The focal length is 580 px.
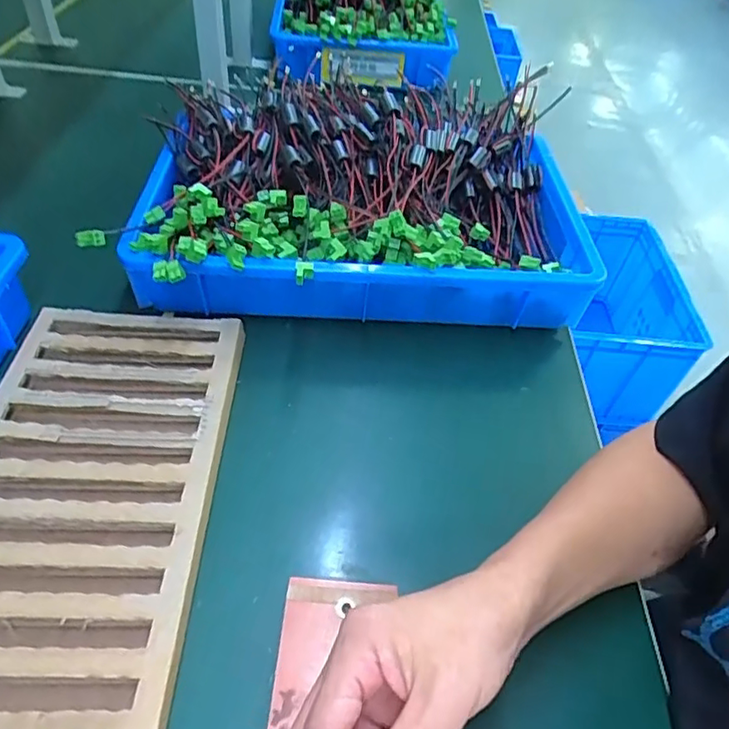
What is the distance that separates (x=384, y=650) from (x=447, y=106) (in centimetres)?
55.2

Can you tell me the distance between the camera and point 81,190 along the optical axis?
2.241 ft

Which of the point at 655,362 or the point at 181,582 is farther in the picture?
the point at 655,362

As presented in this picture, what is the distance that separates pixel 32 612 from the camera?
13.57 inches

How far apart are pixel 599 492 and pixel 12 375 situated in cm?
43.8

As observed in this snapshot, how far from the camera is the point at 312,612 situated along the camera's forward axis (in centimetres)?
36.9

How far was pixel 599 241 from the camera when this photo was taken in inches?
45.46

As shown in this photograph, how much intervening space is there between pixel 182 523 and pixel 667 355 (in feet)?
2.841

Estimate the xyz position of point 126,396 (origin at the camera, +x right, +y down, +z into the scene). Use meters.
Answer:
(-0.188, 0.025, 0.462)

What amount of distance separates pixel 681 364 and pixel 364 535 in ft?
2.577

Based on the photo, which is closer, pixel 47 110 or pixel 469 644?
pixel 469 644

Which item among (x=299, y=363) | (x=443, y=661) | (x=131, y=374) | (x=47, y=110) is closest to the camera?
(x=443, y=661)

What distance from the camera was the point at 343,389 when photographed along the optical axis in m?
0.508

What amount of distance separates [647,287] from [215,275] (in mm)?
953

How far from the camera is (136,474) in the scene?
40.7 centimetres

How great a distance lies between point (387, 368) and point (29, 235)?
19.75 inches

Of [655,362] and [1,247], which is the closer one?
[1,247]

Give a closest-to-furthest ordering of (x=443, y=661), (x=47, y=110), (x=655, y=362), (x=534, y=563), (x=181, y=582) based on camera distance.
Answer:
(x=443, y=661) < (x=534, y=563) < (x=181, y=582) < (x=47, y=110) < (x=655, y=362)

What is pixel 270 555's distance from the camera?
39.8 centimetres

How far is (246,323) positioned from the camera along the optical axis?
1.757 feet

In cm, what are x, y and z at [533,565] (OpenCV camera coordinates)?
(9.2, 10.9, 31.7)

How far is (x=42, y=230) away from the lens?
0.715 m

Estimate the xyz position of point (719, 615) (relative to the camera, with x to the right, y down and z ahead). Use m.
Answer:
(0.188, 0.133, 0.308)
